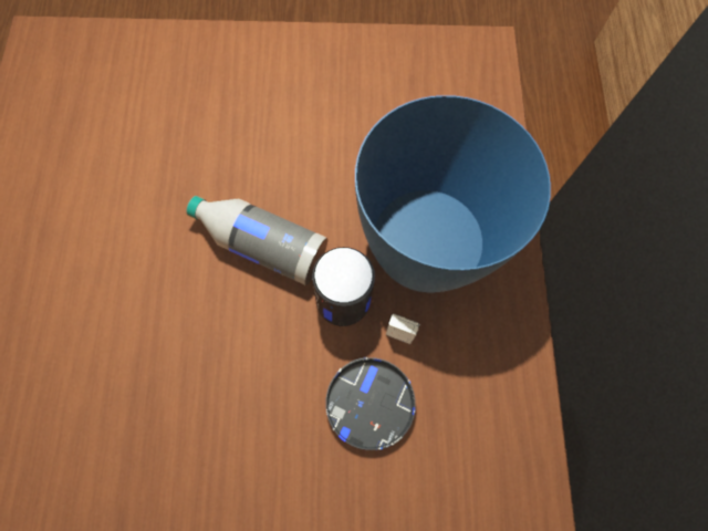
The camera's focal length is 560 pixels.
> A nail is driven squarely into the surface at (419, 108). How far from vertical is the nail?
~87 degrees
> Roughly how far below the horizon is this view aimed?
~70 degrees
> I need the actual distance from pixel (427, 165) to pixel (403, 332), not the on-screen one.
~0.238 metres
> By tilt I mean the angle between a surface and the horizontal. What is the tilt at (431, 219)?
~0 degrees
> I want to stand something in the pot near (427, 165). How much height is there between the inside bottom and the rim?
~0.181 metres
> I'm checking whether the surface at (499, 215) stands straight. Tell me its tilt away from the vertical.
~13 degrees
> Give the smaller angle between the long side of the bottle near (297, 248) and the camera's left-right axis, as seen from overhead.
~25 degrees
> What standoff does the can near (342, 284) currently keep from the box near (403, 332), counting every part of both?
~0.034 metres
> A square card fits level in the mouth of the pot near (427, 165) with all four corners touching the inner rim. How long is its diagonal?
~0.216 metres
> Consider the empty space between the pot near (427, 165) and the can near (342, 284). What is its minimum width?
~0.012 metres
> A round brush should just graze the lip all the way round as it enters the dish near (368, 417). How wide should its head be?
~0.111 metres
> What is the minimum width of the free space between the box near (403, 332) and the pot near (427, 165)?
~0.042 metres
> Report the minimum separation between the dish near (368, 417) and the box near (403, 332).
~0.036 metres
